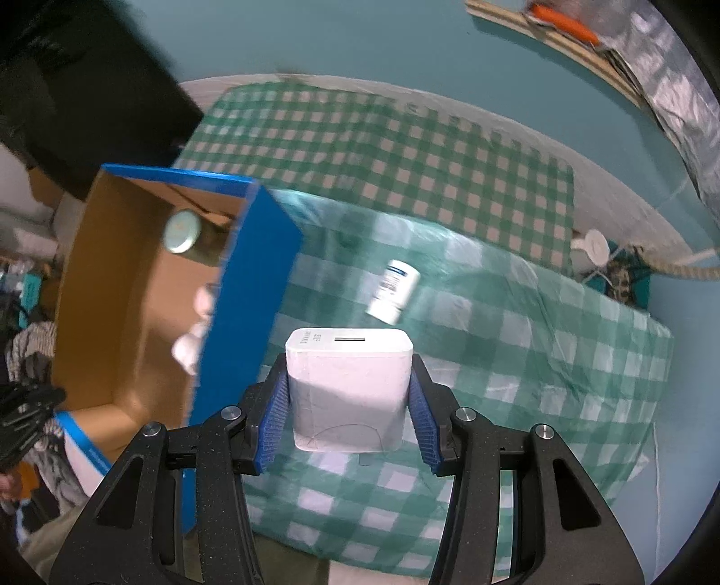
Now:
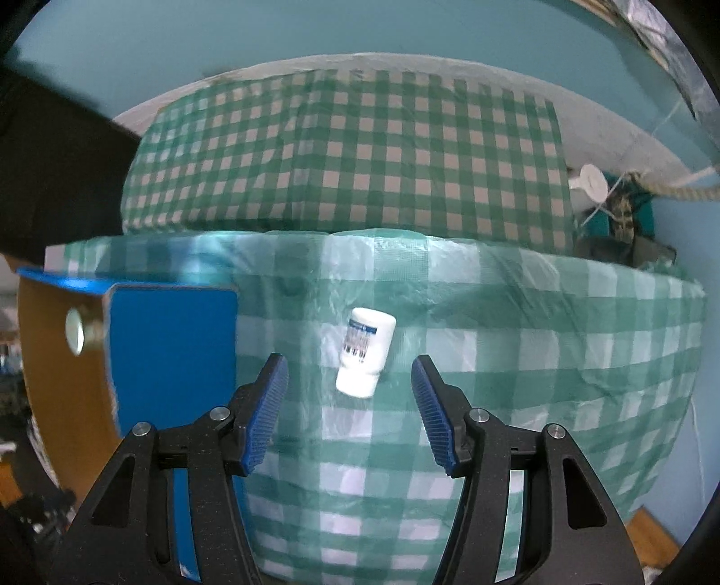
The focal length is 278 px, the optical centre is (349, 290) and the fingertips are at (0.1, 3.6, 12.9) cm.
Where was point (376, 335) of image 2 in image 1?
[405, 278]
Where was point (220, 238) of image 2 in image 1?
[299, 196]
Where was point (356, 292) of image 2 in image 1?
[394, 254]
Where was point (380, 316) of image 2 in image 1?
[409, 267]
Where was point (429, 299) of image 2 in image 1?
[442, 270]
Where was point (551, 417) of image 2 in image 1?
[521, 391]
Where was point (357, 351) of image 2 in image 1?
[390, 286]
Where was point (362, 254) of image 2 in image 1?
[402, 230]
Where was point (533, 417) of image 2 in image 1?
[506, 384]
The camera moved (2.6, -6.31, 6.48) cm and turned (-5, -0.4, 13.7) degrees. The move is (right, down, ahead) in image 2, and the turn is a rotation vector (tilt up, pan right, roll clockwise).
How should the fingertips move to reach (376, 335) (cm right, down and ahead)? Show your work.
Same point in image 1: (405, 278)
Lens distortion: small
Corrected for the turn = (405, 278) rotated by (5, 0.4, -13.7) degrees = (400, 240)
Parallax in y = 240 - 335 = -95 px
Pixels from centre = 240 - 290 = -50 px
Depth = (focal length * move down - pixels from centre * move ahead) / parallax = (278 * (-6.31) - (-50) * 6.48) / (-95) = (-1754.18 - (-324)) / (-95) = -1430.18 / (-95) = 15.1 cm
Right of the camera = (x - centre x) * depth / focal length = (376 - 349) * 15.1 / 278 = 1.5 cm
Down from the camera = (y - centre y) * depth / focal length = (335 - 290) * 15.1 / 278 = 2.4 cm
From the fingertips = (right, down, depth) - fingertips = (1.5, 2.4, 15.1) - (0.1, 3.6, 12.9) = (1.4, -1.2, 2.2) cm
Would the fingertips close on that exact spot? no
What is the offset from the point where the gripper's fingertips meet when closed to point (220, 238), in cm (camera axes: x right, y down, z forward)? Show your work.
Same point in image 1: (299, 196)
Lens distortion: too large to triangulate
Depth: about 18.9 cm
Right of the camera: about -9.6 cm
Down from the camera: about -3.9 cm
From the fingertips = (right, down, depth) - fingertips = (-9.6, -3.9, 18.9) - (0.1, 3.6, 12.9) = (-9.7, -7.5, 6.0) cm
Would the fingertips close on that exact spot? no
